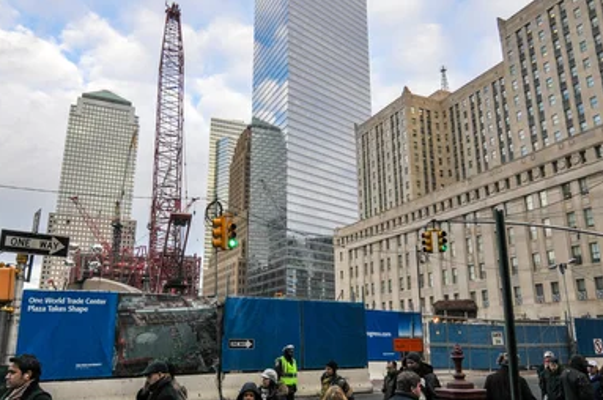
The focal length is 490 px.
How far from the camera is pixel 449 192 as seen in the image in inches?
2899

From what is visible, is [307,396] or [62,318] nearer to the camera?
[62,318]

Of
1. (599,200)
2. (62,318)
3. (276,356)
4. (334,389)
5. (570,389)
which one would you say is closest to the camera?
(334,389)

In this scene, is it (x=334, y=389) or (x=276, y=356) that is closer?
(x=334, y=389)

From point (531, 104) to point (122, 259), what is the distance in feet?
227

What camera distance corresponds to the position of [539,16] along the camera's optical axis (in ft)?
252

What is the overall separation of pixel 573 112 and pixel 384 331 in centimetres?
6083

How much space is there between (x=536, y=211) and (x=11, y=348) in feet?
190

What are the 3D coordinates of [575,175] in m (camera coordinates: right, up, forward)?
(30.86, 2.77, 55.58)

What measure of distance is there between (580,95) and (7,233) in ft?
250

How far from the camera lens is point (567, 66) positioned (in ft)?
236

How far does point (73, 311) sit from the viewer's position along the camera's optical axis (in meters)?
15.0

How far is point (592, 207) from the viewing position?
53.5m

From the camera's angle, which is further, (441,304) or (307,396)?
(441,304)

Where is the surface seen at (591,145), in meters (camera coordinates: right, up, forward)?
(32.01, 6.03, 54.43)

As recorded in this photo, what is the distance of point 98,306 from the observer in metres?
15.3

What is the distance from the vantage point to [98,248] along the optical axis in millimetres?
64613

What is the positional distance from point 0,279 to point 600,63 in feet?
252

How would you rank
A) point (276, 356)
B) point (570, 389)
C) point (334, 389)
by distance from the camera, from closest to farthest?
point (334, 389), point (570, 389), point (276, 356)

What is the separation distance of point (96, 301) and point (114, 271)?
63.8 m

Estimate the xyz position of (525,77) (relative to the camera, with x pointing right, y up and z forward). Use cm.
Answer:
(3596, 1967, 7883)

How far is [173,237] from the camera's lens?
219 ft

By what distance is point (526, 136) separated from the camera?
7835cm
